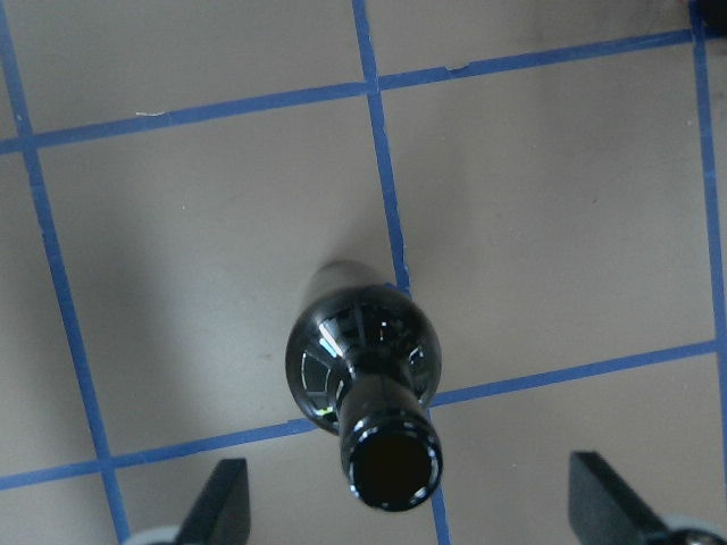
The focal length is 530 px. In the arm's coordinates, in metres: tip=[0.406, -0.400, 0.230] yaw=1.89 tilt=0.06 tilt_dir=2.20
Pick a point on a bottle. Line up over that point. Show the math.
Bottle: at (361, 354)
Going straight down, the gripper lands at: (405, 466)
Offset right in the image ≈ -0.010 m
Offset up in the image ≈ 0.022 m
Image right, in the arm's axes = (cos(yaw), sin(yaw)) = (cos(1.89), sin(1.89)) = (-0.314, 0.949)
Image up, in the arm's axes = (-sin(yaw), cos(yaw)) = (-0.949, -0.314)
Move = offset right × image right + offset up × image up = -0.010 × (-0.314, 0.949) + 0.022 × (-0.949, -0.314) = (-0.018, -0.016) m
Target = tip + move = (0.406, -0.400) + (-0.018, -0.016) = (0.388, -0.416) m
Distance to move = √((-0.018)² + (-0.016)²) = 0.024 m
Lined up before moving (within 0.02 m)? 0.024 ≥ 0.02, so no
